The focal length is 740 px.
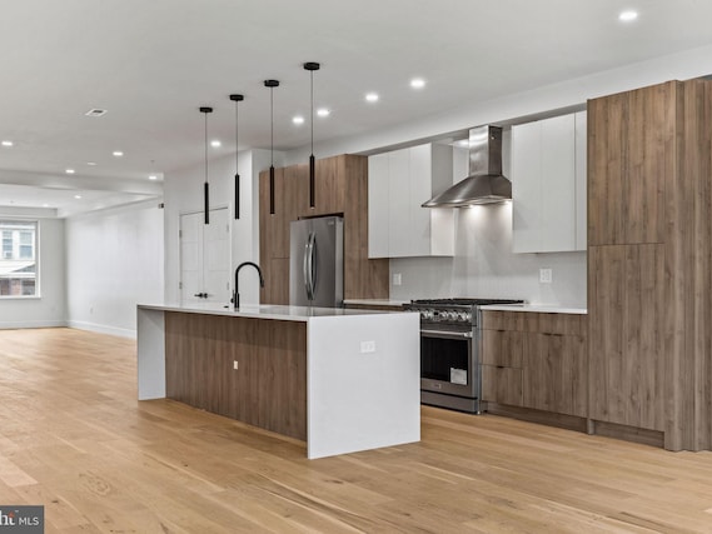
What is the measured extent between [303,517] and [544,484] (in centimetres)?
135

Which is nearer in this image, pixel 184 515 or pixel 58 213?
pixel 184 515

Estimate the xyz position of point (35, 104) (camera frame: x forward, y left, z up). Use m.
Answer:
(6.50, 2.82, 1.43)

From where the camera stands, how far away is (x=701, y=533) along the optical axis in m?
3.14

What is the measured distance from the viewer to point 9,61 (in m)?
5.21

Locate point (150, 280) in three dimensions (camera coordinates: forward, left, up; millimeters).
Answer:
(13025, 3626, -243)

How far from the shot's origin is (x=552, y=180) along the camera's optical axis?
19.0 feet

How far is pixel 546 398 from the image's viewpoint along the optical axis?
18.0 feet

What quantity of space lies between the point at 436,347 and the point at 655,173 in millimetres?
2390

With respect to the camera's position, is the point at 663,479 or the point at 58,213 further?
the point at 58,213

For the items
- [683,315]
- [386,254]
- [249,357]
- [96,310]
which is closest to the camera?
[683,315]

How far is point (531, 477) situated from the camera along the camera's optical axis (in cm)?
403

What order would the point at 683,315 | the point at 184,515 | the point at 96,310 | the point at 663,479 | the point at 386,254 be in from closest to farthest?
1. the point at 184,515
2. the point at 663,479
3. the point at 683,315
4. the point at 386,254
5. the point at 96,310

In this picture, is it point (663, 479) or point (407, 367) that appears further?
point (407, 367)

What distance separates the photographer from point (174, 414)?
19.7ft

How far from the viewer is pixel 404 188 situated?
23.5ft

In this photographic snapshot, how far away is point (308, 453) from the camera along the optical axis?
4.49 metres

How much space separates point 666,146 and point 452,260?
2.70 m

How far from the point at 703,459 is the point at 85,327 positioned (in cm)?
1385

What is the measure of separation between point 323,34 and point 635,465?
3221mm

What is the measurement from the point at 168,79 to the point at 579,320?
11.7ft

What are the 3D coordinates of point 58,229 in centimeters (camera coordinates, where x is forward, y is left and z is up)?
(1691, 683, 86)

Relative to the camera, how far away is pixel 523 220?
6.04 m
